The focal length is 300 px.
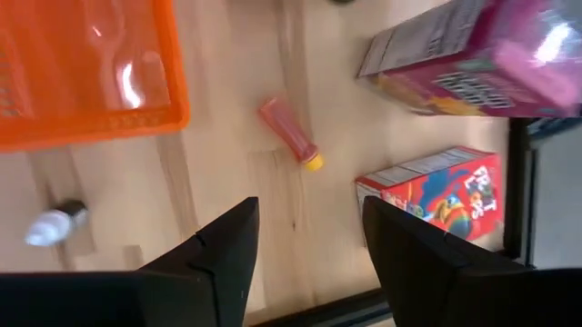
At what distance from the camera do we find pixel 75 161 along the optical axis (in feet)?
0.657

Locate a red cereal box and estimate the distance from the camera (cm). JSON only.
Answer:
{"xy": [432, 195], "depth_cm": 23.7}

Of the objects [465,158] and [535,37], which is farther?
[465,158]

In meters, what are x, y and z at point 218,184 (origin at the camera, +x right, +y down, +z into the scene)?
(-0.055, 0.018, 0.230)

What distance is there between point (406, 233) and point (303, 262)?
200 millimetres

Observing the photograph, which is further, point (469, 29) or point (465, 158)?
point (465, 158)

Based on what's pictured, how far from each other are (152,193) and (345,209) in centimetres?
15.9

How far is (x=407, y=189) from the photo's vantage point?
0.752ft

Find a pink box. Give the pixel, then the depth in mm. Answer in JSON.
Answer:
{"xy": [464, 54], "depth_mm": 146}

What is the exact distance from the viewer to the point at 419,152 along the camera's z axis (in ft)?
0.908

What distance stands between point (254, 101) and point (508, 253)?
0.320 metres

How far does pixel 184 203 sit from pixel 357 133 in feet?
0.503

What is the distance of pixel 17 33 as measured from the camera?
0.178 metres

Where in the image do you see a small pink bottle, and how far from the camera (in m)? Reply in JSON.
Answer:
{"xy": [289, 133], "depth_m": 0.232}

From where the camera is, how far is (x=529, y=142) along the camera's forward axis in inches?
11.09

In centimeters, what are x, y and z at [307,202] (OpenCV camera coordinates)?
(1.6, 3.5, 25.3)

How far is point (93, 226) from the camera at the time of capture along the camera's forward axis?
0.210m

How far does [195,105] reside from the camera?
21.6cm

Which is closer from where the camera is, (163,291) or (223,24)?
(163,291)

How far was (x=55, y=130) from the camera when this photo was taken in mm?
168
